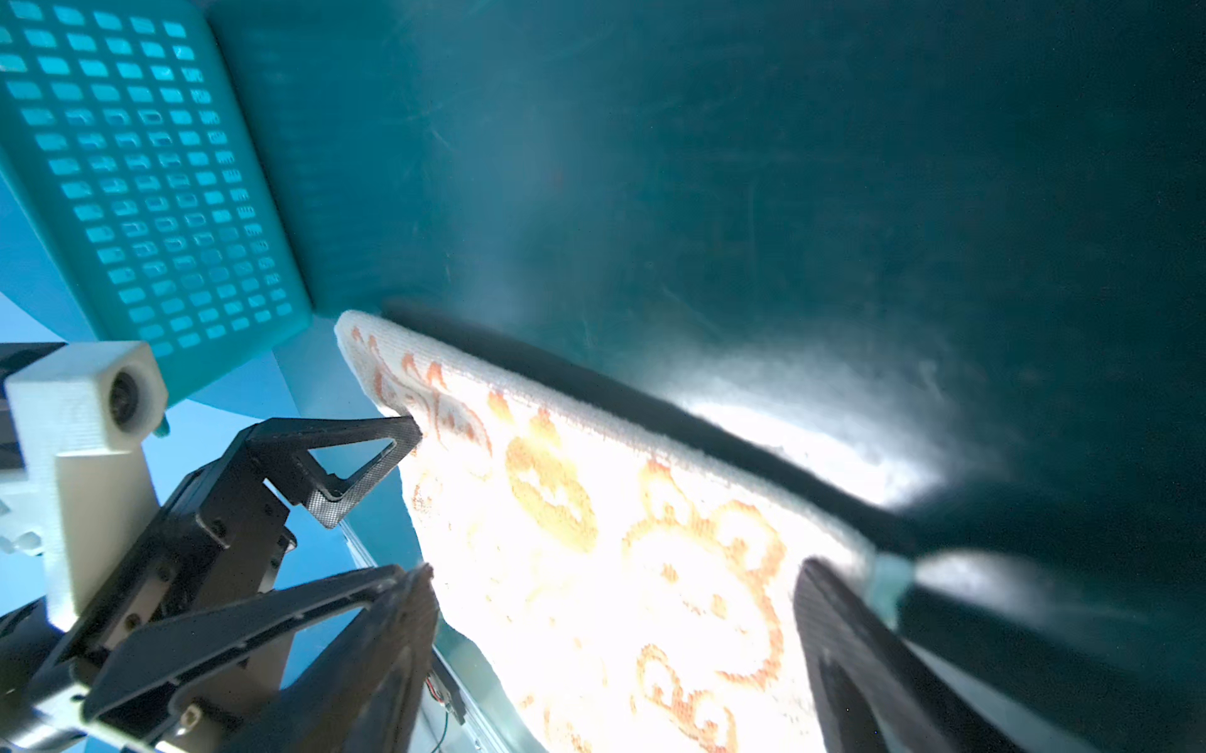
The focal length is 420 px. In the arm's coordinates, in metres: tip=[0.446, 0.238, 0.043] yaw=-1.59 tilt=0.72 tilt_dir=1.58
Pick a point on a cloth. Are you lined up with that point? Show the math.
Cloth: at (617, 555)
Spot straight below the gripper: (666, 518)
Error right in the image ≈ -0.015 m
Error up in the image ≈ -0.027 m
Image right, in the arm's axes = (cos(yaw), sin(yaw)) = (cos(-1.59), sin(-1.59)) = (-0.019, -1.000)
Image up, in the arm's axes = (-sin(yaw), cos(yaw)) = (1.000, -0.019)
Move = error right × image right + error up × image up = -0.015 × (-0.019, -1.000) + (-0.027) × (1.000, -0.019) = (-0.027, 0.016) m
Target = tip + move = (0.446, 0.238) + (-0.027, 0.016) = (0.419, 0.254) m
Distance to move = √((-0.027)² + 0.016²) = 0.031 m
Lined up (within 0.02 m)? 0.031 ≥ 0.02, so no
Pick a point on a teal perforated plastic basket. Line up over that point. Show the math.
Teal perforated plastic basket: at (127, 155)
Spot straight below the gripper: (666, 518)
Error right in the image ≈ -0.299 m
Error up in the image ≈ 0.071 m
Image right, in the arm's axes = (cos(yaw), sin(yaw)) = (cos(-1.59), sin(-1.59)) = (-0.019, -1.000)
Image up, in the arm's axes = (-sin(yaw), cos(yaw)) = (1.000, -0.019)
Move = error right × image right + error up × image up = -0.299 × (-0.019, -1.000) + 0.071 × (1.000, -0.019) = (0.077, 0.298) m
Target = tip + move = (0.446, 0.238) + (0.077, 0.298) = (0.523, 0.536) m
Distance to move = √(0.077² + 0.298²) = 0.308 m
Lined up already (within 0.02 m)? 0.308 ≥ 0.02, so no
